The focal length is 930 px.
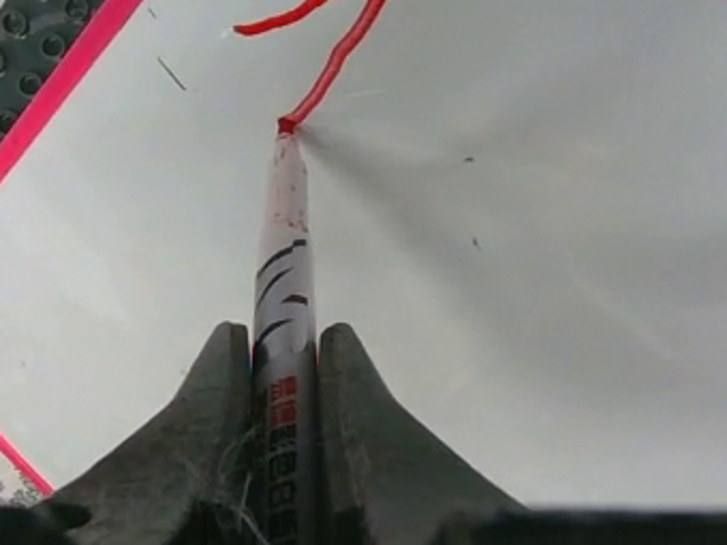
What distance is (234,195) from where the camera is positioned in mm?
203

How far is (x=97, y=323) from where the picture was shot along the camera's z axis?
247mm

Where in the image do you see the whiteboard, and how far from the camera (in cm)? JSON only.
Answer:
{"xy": [574, 240], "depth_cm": 18.1}

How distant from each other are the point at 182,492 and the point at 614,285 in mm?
123

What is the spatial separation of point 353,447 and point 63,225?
16.2 centimetres

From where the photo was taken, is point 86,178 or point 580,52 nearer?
point 580,52

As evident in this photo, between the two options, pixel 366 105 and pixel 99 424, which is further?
pixel 99 424

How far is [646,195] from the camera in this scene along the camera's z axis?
169 mm

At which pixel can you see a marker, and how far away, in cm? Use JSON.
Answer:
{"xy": [279, 219], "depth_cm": 16.1}

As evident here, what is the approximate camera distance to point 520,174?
0.177 meters

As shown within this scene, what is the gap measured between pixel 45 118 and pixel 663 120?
0.451 ft

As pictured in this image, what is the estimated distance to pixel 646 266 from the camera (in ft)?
0.583

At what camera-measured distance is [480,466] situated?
0.228 metres

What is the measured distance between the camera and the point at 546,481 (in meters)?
0.222

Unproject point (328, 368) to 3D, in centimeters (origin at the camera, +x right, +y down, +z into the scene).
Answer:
(-0.5, 1.2, 11.7)

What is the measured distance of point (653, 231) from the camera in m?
0.173

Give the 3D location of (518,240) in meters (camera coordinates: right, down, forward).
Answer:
(0.030, -0.007, 0.186)

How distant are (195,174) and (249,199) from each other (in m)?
0.013

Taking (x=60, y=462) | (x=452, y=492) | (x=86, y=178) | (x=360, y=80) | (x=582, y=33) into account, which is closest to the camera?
(x=452, y=492)
